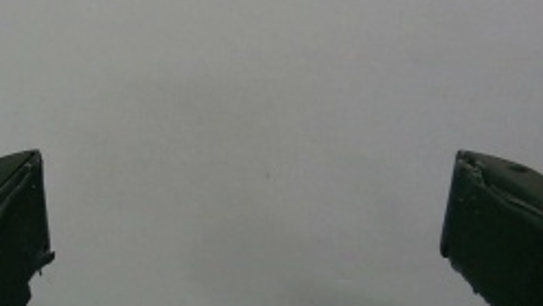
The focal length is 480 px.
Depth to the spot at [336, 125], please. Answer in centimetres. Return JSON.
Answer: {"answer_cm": 17.2}
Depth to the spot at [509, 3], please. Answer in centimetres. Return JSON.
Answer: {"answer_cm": 20.7}
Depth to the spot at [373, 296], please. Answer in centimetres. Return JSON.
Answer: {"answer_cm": 14.1}
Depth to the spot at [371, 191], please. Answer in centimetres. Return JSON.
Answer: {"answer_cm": 15.8}
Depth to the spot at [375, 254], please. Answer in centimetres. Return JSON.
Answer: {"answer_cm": 14.7}
